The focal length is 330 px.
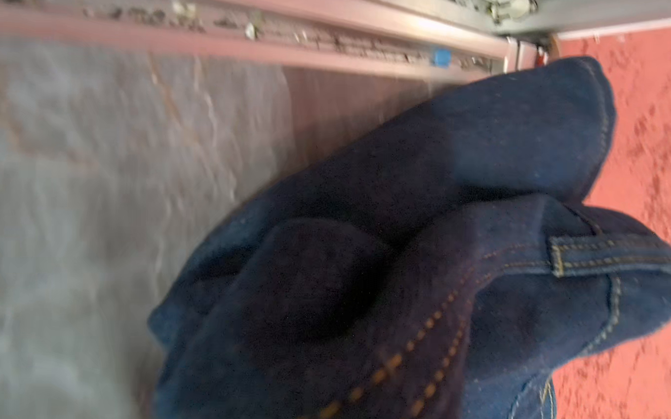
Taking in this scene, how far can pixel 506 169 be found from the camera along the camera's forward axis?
0.377 feet

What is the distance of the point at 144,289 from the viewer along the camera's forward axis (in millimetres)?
81

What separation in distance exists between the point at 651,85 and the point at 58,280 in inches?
11.52

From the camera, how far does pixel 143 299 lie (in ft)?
0.27

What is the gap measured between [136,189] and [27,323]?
3.0cm

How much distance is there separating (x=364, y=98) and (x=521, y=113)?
60mm

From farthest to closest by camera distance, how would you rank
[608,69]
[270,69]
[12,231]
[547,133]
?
[608,69] → [547,133] → [270,69] → [12,231]

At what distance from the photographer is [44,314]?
2.81 inches

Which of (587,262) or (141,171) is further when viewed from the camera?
(587,262)

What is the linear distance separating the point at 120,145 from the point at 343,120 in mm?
61

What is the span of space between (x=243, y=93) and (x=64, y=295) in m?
0.06

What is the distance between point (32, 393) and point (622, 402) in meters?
0.33

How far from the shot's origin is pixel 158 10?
0.256ft

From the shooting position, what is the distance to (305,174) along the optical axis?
0.309 feet

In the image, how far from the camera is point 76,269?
73mm

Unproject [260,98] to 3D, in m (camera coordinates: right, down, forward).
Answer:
(-0.019, -0.027, 0.089)

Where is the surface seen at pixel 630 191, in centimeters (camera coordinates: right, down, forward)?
(20.0, -1.1, 20.8)

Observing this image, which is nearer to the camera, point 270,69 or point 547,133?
point 270,69

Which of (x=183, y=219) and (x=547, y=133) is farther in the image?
(x=547, y=133)

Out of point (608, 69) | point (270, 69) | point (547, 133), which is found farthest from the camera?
point (608, 69)

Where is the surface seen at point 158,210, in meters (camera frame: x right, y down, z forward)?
(-0.040, 0.000, 0.079)

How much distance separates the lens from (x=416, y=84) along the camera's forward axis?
0.13 meters

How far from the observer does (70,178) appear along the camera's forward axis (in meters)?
0.07
